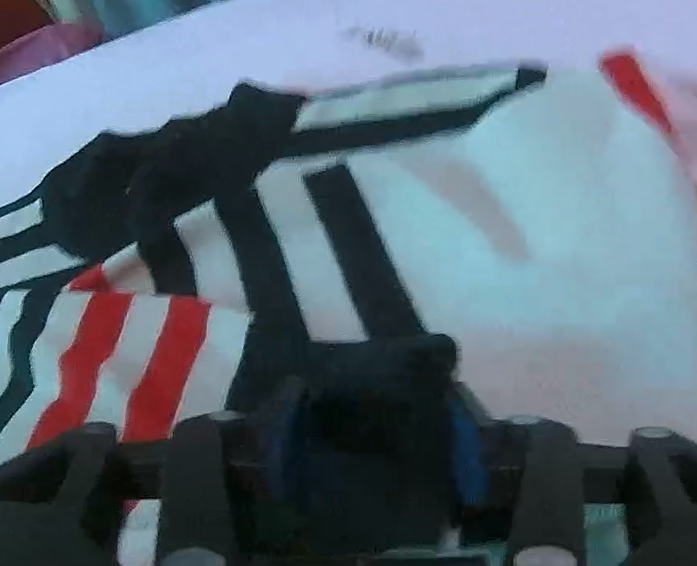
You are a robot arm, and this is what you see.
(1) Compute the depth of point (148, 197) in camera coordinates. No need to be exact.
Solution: Approximately 28 centimeters.
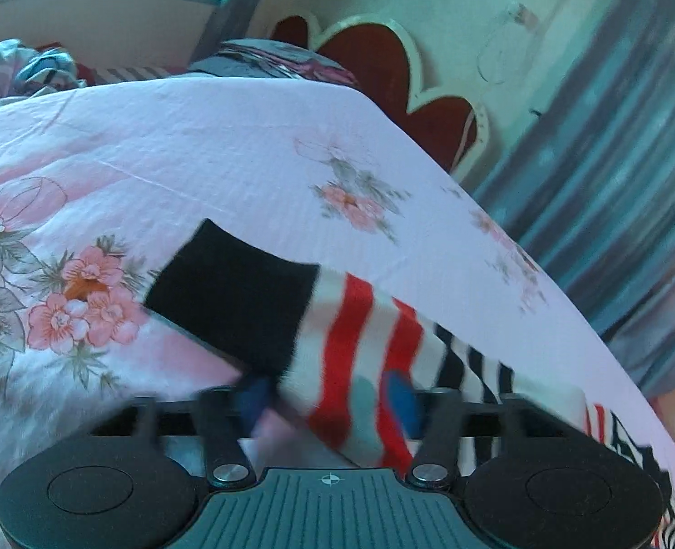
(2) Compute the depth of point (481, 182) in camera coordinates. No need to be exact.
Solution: Approximately 143 centimeters.
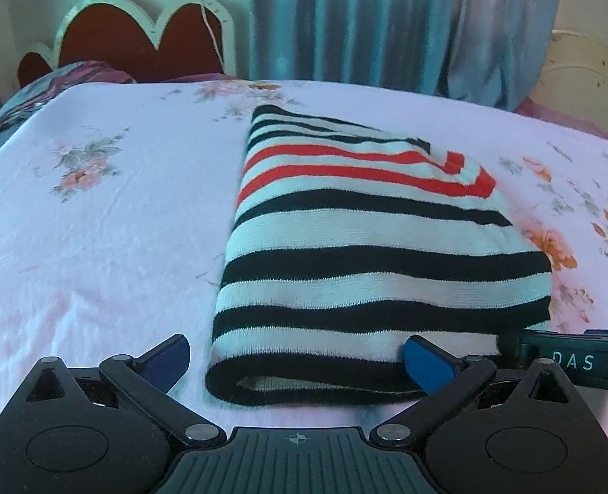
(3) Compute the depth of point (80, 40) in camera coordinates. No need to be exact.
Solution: Approximately 116 centimeters.
